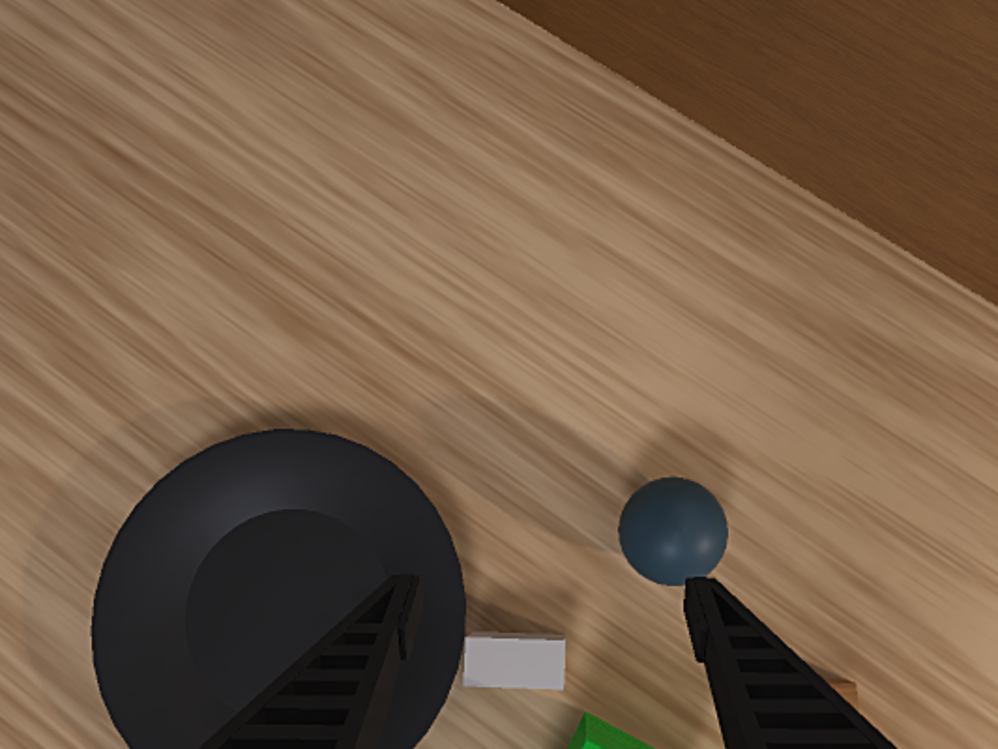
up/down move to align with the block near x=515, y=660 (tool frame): down by 0.176 metres
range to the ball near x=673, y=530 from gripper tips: 0.235 metres
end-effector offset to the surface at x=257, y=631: left by 0.168 metres, down by 0.184 metres and forward by 0.224 metres
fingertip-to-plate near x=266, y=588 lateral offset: left by 0.164 metres
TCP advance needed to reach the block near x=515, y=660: 0.191 metres
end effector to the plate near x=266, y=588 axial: 0.237 metres
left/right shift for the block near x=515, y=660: left by 0.021 metres
